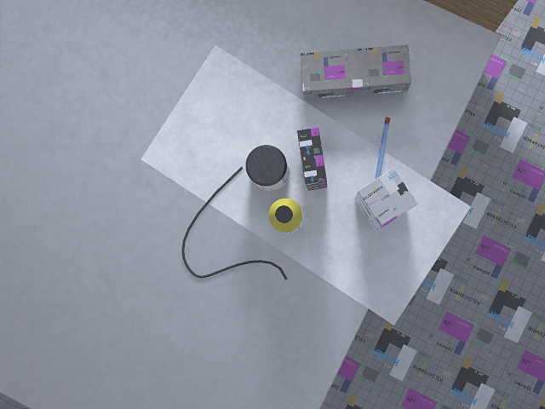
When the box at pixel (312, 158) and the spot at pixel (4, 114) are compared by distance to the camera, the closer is the box at pixel (312, 158).
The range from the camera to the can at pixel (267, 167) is 1.4 metres.
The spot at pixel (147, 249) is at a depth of 1.6 metres.
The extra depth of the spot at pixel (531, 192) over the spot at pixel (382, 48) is 0.7 metres.
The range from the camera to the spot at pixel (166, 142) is 1.6 metres.
